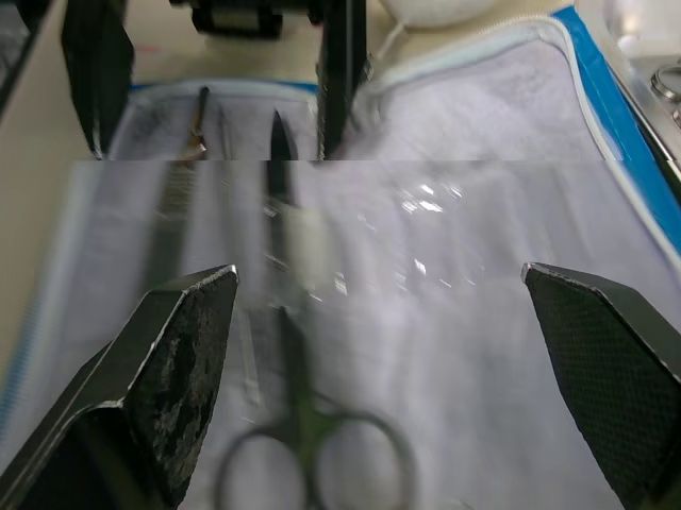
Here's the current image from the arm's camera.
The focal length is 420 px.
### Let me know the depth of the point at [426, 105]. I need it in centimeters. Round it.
approx. 16 cm

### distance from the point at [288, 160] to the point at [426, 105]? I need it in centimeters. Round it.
approx. 6 cm

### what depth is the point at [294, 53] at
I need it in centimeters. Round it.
approx. 18 cm

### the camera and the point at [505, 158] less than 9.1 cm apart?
no

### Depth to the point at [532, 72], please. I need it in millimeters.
approx. 171 mm

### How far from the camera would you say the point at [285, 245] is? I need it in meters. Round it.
approx. 0.13 m

